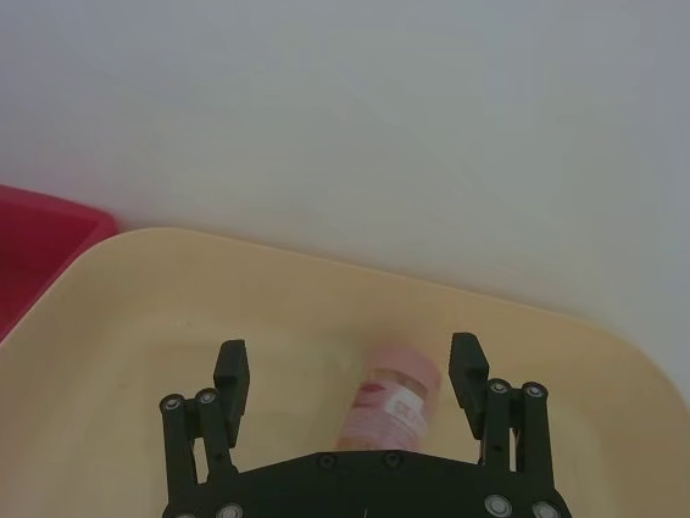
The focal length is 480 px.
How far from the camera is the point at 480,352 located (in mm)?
168

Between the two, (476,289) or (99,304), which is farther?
(476,289)

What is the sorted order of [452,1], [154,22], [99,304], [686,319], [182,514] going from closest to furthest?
[182,514] < [452,1] < [154,22] < [99,304] < [686,319]

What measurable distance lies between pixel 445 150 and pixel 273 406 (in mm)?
187

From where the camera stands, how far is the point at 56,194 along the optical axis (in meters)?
0.320

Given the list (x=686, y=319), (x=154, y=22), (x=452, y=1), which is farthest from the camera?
(x=686, y=319)

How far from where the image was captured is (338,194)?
290mm

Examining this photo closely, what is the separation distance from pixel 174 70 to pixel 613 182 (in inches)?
9.64

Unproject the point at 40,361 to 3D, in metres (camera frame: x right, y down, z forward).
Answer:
(-0.157, 0.053, 0.240)

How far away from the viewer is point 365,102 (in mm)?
252

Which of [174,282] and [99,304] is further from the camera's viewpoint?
[174,282]

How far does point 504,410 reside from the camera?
14.4 centimetres

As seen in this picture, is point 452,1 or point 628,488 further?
point 628,488

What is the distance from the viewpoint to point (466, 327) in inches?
12.19

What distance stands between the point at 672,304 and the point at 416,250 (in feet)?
0.542

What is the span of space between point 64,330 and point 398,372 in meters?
0.199

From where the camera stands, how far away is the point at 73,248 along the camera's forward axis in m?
0.313

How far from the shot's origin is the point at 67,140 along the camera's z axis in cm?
29.3

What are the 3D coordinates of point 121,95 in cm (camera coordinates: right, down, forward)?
(-12.8, -9.3, 26.8)

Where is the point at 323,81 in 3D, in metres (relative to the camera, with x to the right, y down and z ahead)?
(-0.011, -0.092, 0.248)

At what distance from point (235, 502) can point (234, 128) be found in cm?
21.5

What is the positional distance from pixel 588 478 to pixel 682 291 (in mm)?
130

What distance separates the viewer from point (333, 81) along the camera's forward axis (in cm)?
24.7
